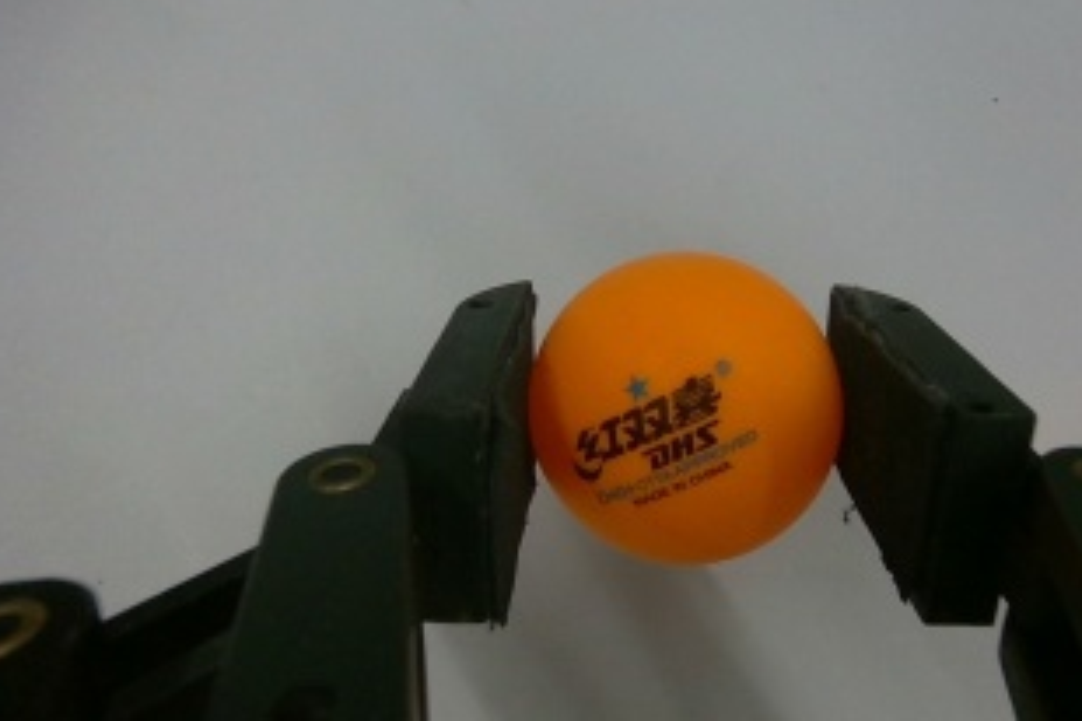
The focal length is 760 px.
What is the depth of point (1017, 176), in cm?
18.5
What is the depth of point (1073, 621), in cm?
5.7
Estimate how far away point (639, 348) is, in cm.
7.3
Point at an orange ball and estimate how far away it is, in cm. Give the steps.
Pixel: (684, 397)
Opposite edges: (576, 298), (794, 516)
Apparent size = sqrt((794 - 576)**2 + (516 - 298)**2) = 308 px
True size ~ 3.1 cm
Distance from the camera = focal length * true size / apparent size = 760 * 3.1 / 308 = 7.6 cm
